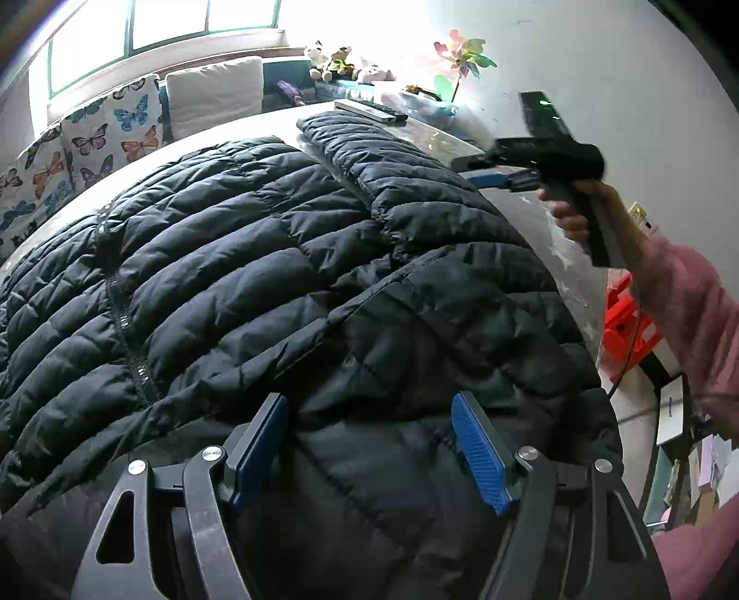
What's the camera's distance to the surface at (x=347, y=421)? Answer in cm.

12.5 cm

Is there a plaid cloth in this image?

no

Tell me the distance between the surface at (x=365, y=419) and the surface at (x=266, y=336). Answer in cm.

7.0 cm

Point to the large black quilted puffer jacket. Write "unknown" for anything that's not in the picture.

(x=259, y=276)

